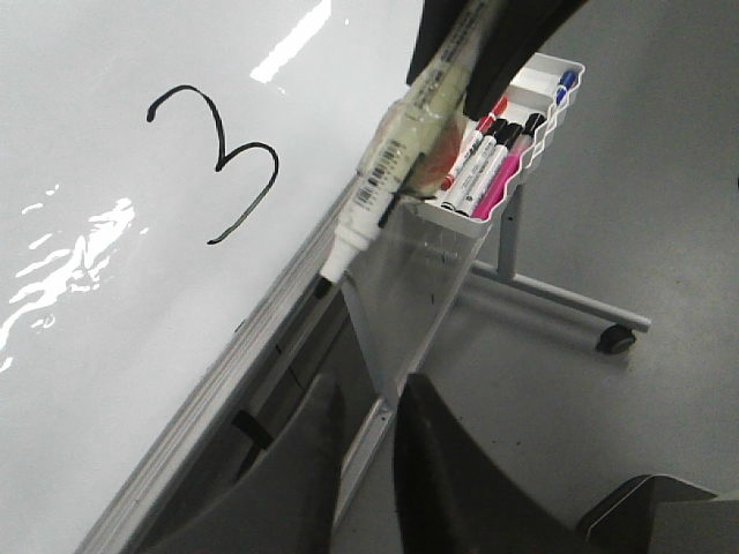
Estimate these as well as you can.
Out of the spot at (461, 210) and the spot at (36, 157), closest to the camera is the spot at (36, 157).
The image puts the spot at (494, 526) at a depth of 0.066m.
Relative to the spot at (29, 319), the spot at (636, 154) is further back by 1.241m.
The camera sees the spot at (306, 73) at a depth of 0.359m.
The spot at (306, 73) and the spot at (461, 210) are 0.231m apart.
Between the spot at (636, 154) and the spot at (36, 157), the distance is 1.511m.
